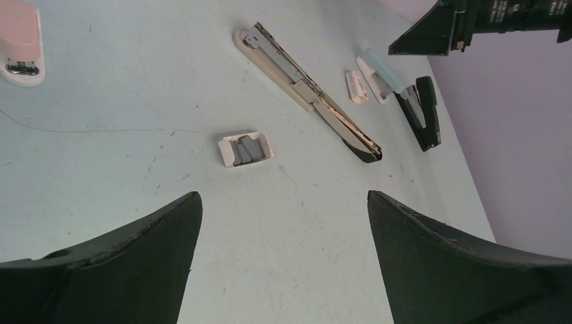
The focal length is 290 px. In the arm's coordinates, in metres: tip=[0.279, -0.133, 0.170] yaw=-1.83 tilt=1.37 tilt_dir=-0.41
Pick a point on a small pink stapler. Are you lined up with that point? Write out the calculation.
Small pink stapler: pixel (22, 65)
Going straight down, the gripper lands at: (184, 243)
Gap right in the picture ≈ -0.151 m
Gap up in the picture ≈ 0.119 m
Picture right, in the arm's axes = (cos(yaw), sin(yaw)) = (cos(-1.83), sin(-1.83)) = (-0.256, -0.967)
Picture up, in the arm's axes = (-sin(yaw), cos(yaw)) = (0.967, -0.256)
Move = gap right × picture right + gap up × picture up = -0.151 × (-0.256, -0.967) + 0.119 × (0.967, -0.256) = (0.154, 0.116) m
Goal = tip + move = (0.279, -0.133) + (0.154, 0.116) = (0.433, -0.017) m
Length of the move = √(0.154² + 0.116²) = 0.193 m
Lined up (within 0.02 m)? 0.193 ≥ 0.02, so no
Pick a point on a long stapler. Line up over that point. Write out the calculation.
Long stapler: pixel (255, 42)
Going straight down, the gripper lands at: (184, 243)
Gap right in the picture ≈ 0.050 m
Gap up in the picture ≈ 0.267 m
Picture right, in the arm's axes = (cos(yaw), sin(yaw)) = (cos(-1.83), sin(-1.83)) = (-0.256, -0.967)
Picture up, in the arm's axes = (-sin(yaw), cos(yaw)) = (0.967, -0.256)
Move = gap right × picture right + gap up × picture up = 0.050 × (-0.256, -0.967) + 0.267 × (0.967, -0.256) = (0.245, -0.117) m
Goal = tip + move = (0.279, -0.133) + (0.245, -0.117) = (0.524, -0.250) m
Length of the move = √(0.245² + (-0.117)²) = 0.272 m
Already lined up (within 0.02 m)? 0.272 ≥ 0.02, so no
